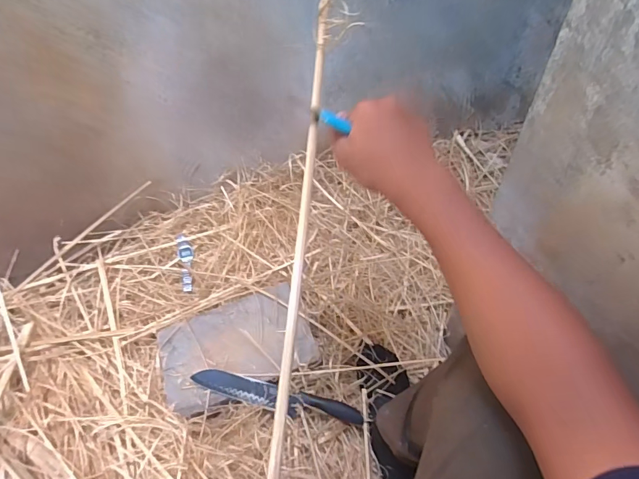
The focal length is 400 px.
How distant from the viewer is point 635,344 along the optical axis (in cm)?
43.9

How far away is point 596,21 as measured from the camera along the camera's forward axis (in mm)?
374

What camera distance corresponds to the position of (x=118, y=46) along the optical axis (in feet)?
2.459

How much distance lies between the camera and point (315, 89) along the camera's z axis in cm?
40.8

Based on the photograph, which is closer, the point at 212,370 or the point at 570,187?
the point at 570,187

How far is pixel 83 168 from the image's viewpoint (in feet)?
2.923

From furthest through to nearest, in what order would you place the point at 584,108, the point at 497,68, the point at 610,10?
the point at 497,68 > the point at 584,108 > the point at 610,10

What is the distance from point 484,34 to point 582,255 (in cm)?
83.8

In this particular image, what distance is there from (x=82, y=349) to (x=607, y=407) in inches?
34.27

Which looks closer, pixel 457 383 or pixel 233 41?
pixel 457 383

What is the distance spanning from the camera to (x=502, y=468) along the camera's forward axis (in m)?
0.322

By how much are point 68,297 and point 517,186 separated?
894 millimetres

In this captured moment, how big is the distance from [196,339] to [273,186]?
44.5 cm

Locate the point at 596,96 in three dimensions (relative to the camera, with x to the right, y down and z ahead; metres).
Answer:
(0.272, -0.140, 0.396)

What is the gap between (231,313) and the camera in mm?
786

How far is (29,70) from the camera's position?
2.351 feet

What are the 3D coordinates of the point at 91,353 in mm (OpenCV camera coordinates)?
(-457, 228, 810)

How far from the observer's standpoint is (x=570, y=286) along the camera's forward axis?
0.497 m

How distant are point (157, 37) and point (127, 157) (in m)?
0.277

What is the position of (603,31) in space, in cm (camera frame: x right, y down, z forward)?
(26.1, -19.1, 37.1)

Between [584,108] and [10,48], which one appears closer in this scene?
[584,108]

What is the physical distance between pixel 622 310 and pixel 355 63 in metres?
0.778

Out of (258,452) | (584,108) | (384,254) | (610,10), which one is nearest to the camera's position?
(610,10)
